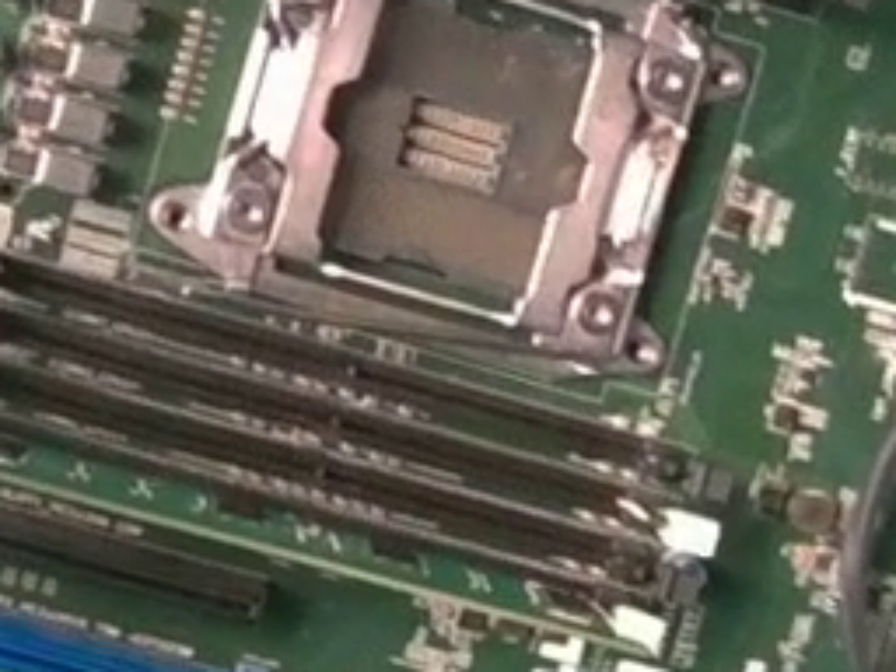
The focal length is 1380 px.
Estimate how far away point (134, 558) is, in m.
0.265
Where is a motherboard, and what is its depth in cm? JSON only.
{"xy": [362, 141], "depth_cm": 26.7}
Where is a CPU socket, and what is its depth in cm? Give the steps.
Location: (463, 117)
Endpoints: (240, 80), (665, 197)
Size in pixels = √((665 - 240)² + (197 - 80)²) = 441 px
True size ≈ 8.6 cm
Distance from the camera = focal length × true size / size in pixels = 1380 × 8.6 / 441 = 26.9 cm
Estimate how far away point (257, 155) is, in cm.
26.6
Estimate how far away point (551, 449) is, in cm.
27.2
